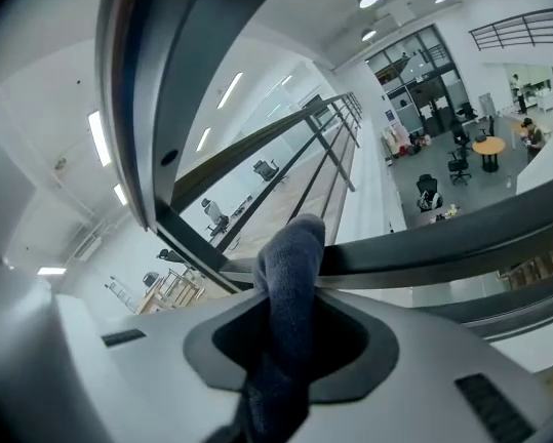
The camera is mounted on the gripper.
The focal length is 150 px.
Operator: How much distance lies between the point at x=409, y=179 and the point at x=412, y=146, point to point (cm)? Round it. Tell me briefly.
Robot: The distance of the point at x=409, y=179 from the point at x=412, y=146 is about 221 centimetres.
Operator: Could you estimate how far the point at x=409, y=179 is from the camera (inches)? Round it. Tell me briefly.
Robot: The camera is separated from the point at x=409, y=179 by 172 inches.
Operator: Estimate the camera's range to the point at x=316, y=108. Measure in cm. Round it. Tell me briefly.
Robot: From the lens, the point at x=316, y=108 is about 135 centimetres away.
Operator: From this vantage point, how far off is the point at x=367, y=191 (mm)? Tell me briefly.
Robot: The point at x=367, y=191 appears at a camera distance of 1289 millimetres.
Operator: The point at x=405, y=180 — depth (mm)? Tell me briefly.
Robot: The point at x=405, y=180 appears at a camera distance of 4501 millimetres.
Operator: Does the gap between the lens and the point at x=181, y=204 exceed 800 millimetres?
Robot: no
